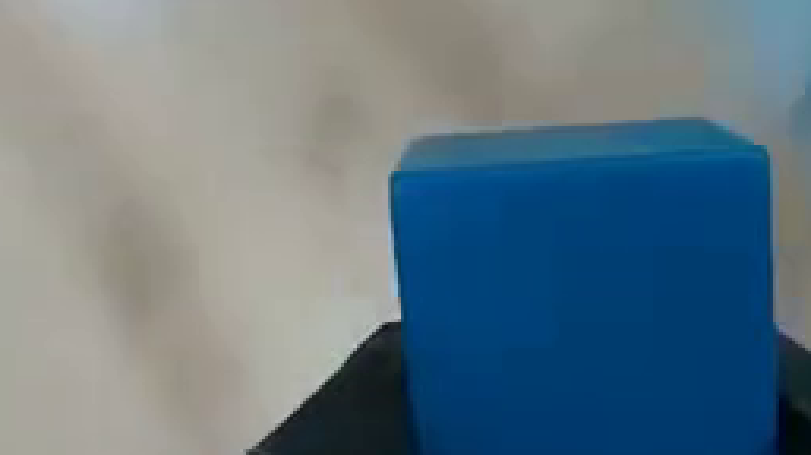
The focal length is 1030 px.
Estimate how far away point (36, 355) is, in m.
0.285
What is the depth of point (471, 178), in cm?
7.9
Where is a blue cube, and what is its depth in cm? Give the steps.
Position in the image: (582, 235)
Edges: (406, 329), (771, 305)
Span in pixels = sqrt((771 - 406)^2 + (329 - 305)^2) = 366 px
Actual span ≈ 2.9 cm
Depth = focal length * actual span / span in pixels = 1030 * 2.9 / 366 = 8.2 cm
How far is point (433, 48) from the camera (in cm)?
28.2
